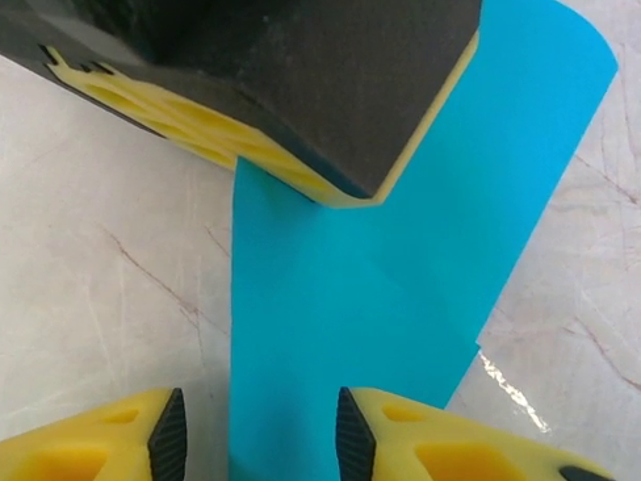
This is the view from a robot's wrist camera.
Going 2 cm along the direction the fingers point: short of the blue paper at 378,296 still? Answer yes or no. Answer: Yes.
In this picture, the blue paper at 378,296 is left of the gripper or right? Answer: Right.
